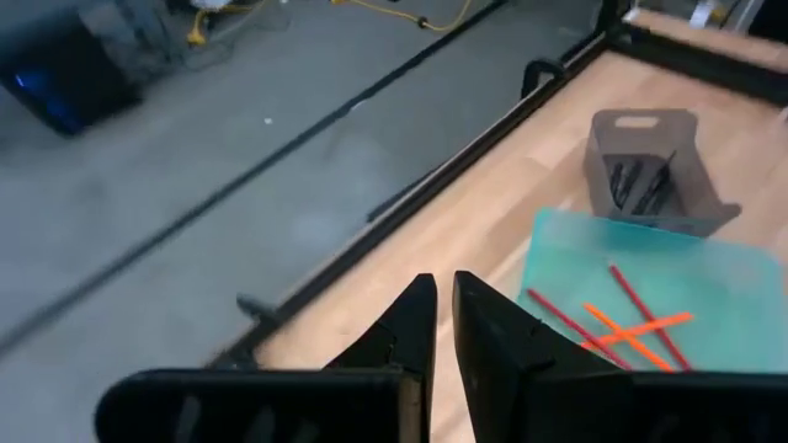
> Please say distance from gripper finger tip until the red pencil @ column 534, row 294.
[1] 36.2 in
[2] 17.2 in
[2]
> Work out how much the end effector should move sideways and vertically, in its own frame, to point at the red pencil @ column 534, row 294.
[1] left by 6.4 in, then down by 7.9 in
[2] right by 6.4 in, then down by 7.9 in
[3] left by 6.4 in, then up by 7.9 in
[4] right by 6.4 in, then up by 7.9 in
[2]
